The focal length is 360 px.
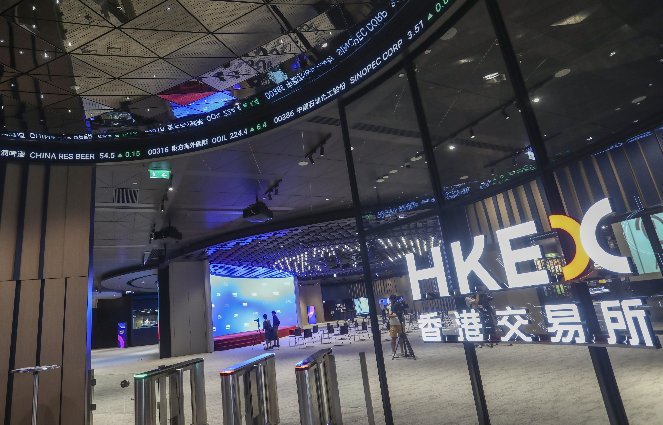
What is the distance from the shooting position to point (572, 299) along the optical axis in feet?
8.26

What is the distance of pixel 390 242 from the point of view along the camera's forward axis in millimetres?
14163

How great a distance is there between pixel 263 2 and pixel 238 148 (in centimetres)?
316

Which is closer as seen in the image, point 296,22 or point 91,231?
point 296,22

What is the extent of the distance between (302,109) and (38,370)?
178 inches

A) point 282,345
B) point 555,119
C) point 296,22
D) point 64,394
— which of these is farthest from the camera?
point 282,345

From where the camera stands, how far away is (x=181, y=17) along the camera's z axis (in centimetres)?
378

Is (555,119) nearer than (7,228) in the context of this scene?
Yes

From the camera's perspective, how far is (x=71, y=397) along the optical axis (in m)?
4.96

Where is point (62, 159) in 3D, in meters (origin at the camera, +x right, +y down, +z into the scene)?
(-4.27, -0.84, 5.64)

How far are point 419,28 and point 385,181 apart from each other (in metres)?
3.56

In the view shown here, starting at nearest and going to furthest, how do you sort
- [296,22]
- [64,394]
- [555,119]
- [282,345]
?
[555,119] → [296,22] → [64,394] → [282,345]

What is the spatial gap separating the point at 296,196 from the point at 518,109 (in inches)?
296

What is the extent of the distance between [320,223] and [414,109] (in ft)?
26.8

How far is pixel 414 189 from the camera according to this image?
4.88 m

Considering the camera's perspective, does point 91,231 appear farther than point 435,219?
Yes

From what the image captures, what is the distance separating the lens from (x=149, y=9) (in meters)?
3.62

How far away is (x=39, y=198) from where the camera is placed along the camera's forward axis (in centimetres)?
554

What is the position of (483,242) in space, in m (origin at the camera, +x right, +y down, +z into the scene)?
(1.26, 0.25, 3.00)

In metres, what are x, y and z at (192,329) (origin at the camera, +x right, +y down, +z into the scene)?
(-5.90, 4.98, 15.12)

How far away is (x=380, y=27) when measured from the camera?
4196 mm

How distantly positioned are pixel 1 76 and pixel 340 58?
4.14m

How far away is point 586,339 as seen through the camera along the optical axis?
7.77 ft
